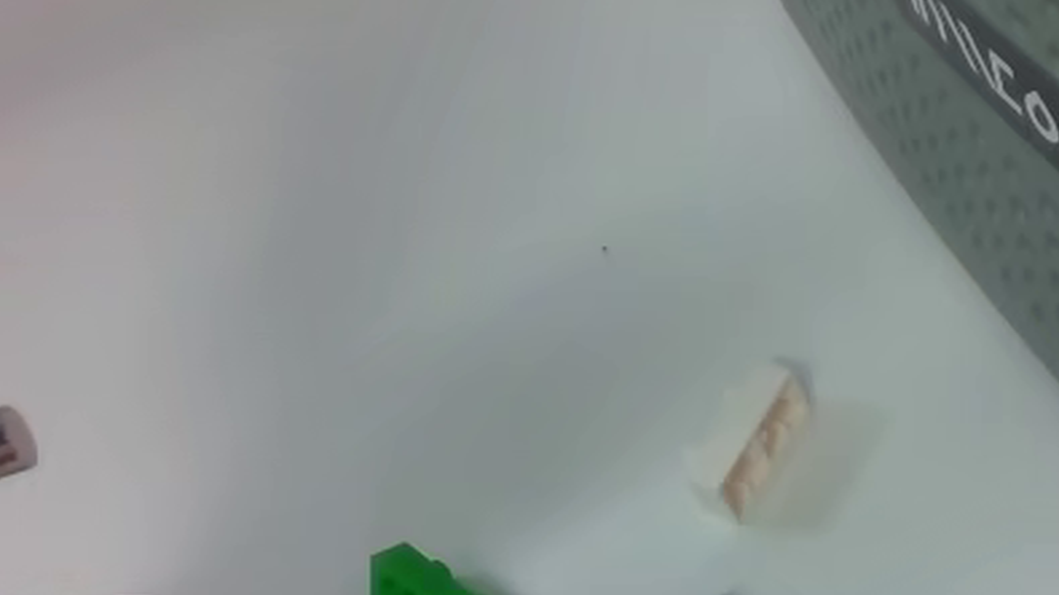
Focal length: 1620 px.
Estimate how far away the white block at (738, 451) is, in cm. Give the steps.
Physical size ≈ 3.3 cm
Opposite edges: (705, 503), (789, 373)
Size in pixels = √((789 − 705)² + (503 − 373)²) = 155 px
Depth = focal length × physical size / size in pixels = 1620 × 3.3 / 155 = 34.5 cm
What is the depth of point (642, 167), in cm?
40.2
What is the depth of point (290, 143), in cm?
44.7
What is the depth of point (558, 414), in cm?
37.2
